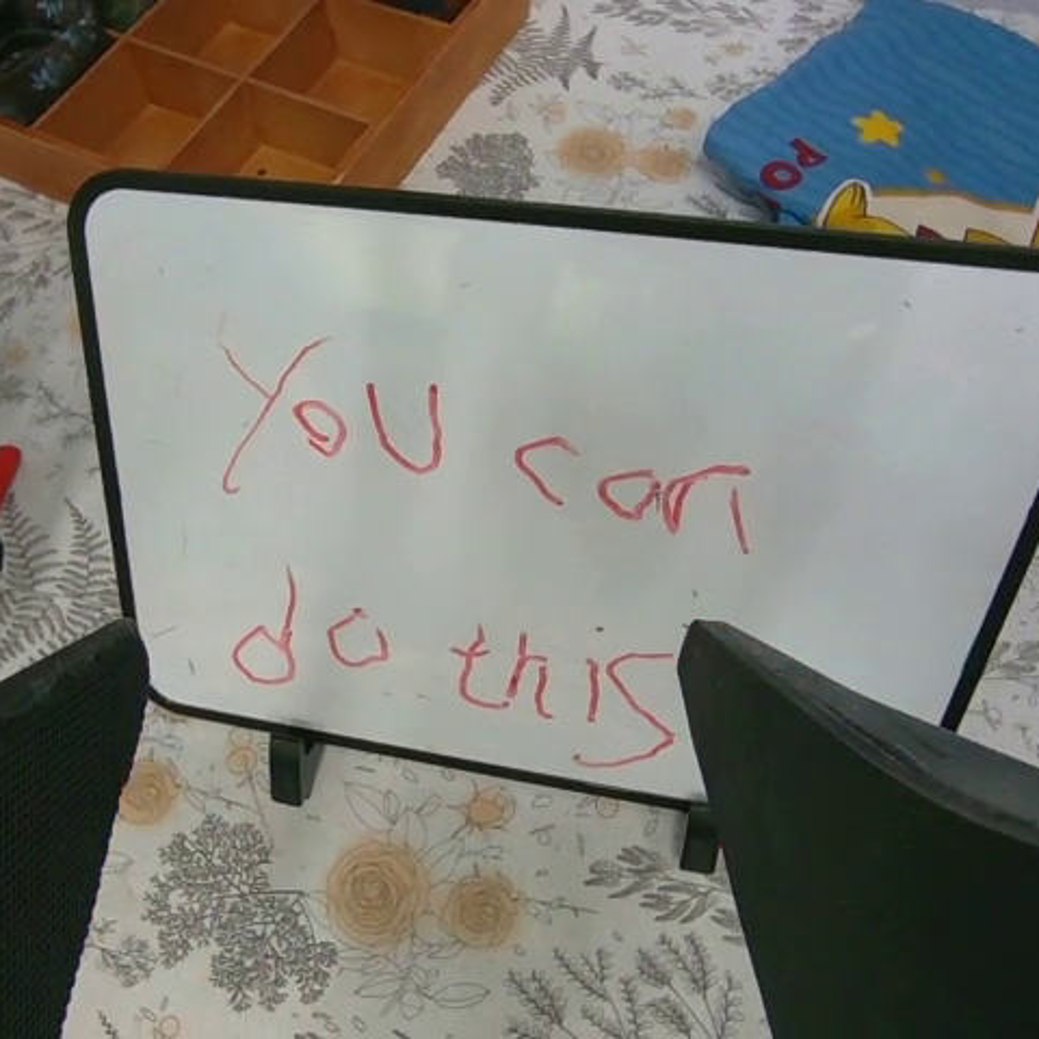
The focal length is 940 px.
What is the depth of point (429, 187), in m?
0.529
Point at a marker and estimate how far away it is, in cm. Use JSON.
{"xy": [3, 470], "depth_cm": 46.0}
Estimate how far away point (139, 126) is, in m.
0.555
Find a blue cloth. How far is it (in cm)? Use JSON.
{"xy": [931, 130], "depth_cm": 49.7}
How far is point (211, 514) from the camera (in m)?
0.330
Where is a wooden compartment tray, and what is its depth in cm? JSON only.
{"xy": [250, 87], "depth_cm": 50.8}
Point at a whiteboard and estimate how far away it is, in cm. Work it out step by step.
Pixel: (505, 433)
Opposite edges: (101, 456), (1032, 543)
Size in the image = sqrt((1032 - 101)^2 + (543 - 456)^2) = 935 px
Actual size: about 29.7 cm
Distance from the camera = focal length * actual size / size in the image = 940 * 29.7 / 935 = 29.9 cm
